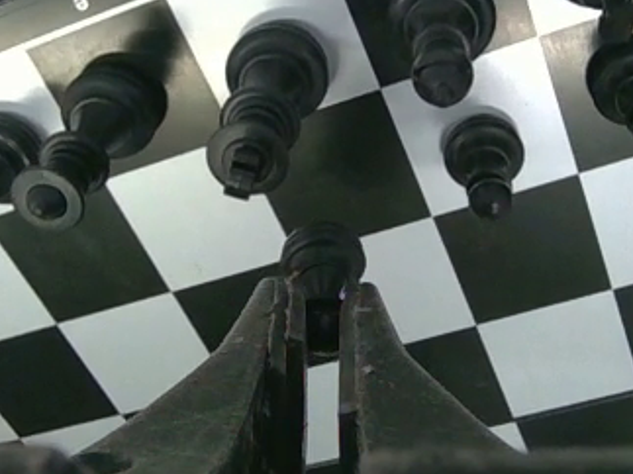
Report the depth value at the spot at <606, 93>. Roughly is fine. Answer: Roughly 16 centimeters.
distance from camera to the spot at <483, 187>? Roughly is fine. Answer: The camera is 15 centimeters from the spot at <483, 187>.
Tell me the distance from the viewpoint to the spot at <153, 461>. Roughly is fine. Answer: 7 centimeters or so.
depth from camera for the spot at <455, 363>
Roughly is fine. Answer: I'd estimate 20 centimeters.
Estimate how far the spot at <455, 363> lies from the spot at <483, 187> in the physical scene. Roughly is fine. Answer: Around 6 centimeters.
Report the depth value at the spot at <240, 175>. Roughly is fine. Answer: Estimated at 13 centimeters.
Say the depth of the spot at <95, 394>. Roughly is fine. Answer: Roughly 22 centimeters.
